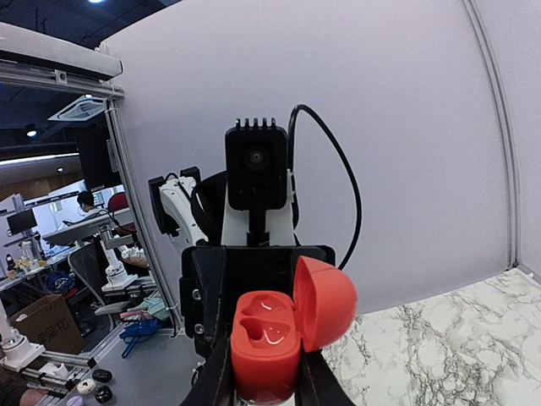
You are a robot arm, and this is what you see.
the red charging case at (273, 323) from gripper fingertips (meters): 0.02
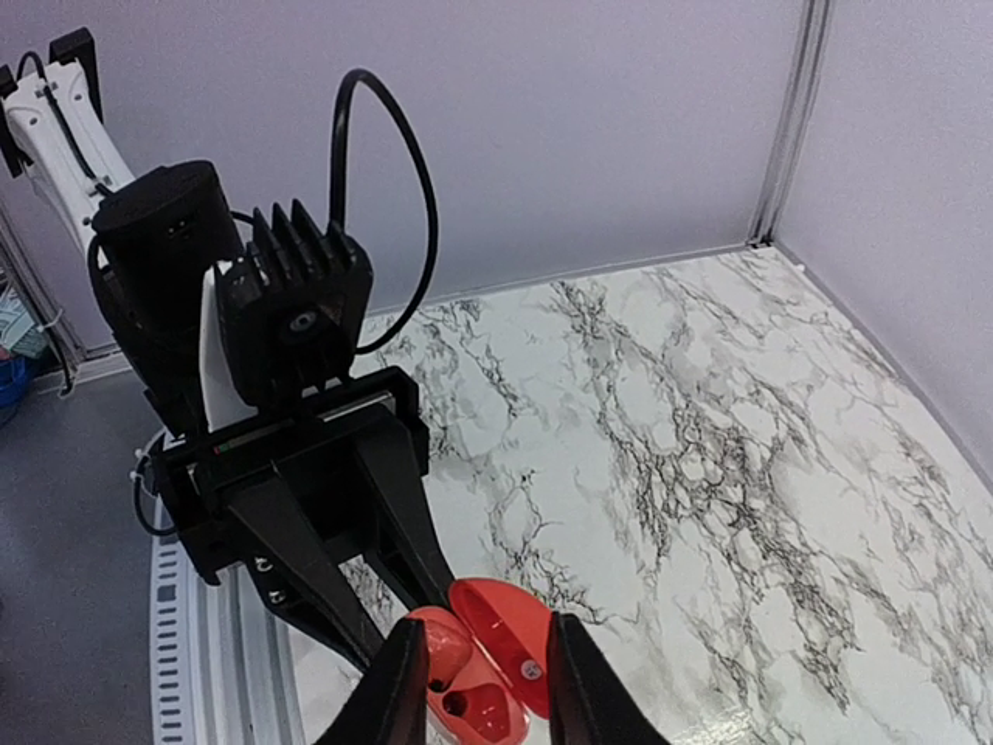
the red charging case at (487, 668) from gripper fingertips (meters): 0.04
